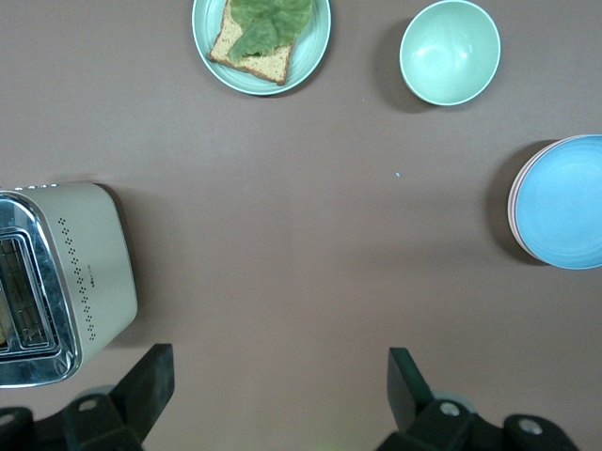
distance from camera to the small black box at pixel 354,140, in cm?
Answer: can't see any small black box
Work out how far the blue plate at pixel 564,201 is from the camera's viewpoint. Answer in cm.
Answer: 54.9 centimetres
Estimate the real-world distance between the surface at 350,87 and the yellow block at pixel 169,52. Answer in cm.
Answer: no yellow block in view
